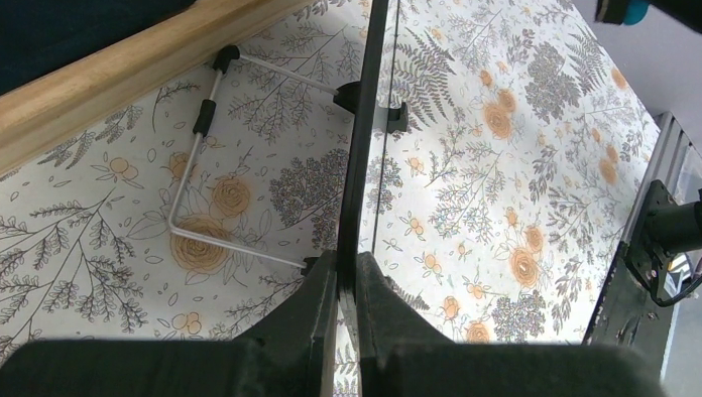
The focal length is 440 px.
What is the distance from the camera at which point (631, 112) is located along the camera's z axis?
2.302 ft

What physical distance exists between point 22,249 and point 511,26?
0.591 m

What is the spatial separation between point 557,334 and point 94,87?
1.492 feet

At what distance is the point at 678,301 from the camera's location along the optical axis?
0.583 meters

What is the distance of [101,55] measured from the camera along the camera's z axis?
0.240 metres

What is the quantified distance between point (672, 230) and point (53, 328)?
0.677 metres

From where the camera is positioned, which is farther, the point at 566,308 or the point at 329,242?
the point at 566,308

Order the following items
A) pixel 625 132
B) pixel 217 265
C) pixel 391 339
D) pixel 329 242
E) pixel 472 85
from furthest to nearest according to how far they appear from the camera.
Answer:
pixel 625 132 → pixel 472 85 → pixel 329 242 → pixel 217 265 → pixel 391 339

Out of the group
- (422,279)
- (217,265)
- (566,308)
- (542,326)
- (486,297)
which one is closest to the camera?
(217,265)

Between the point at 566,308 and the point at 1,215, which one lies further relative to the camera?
the point at 566,308

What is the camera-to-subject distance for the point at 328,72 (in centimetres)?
39.1

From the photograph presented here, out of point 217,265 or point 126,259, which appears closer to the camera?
point 126,259

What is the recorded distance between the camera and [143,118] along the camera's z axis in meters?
0.293

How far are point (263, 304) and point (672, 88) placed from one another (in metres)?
0.825

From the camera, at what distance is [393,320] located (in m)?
0.085

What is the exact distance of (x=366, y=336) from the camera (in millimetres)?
78

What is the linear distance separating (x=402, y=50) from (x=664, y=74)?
0.581 m

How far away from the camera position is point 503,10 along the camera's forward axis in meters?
0.587

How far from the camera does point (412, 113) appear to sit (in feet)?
1.415

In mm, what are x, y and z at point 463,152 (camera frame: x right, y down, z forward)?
(117, -48, 452)

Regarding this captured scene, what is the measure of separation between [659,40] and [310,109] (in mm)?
686

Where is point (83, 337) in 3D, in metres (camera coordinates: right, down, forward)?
(-0.153, 0.079, 0.246)

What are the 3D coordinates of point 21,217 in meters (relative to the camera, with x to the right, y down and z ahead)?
(-0.184, 0.010, 0.241)
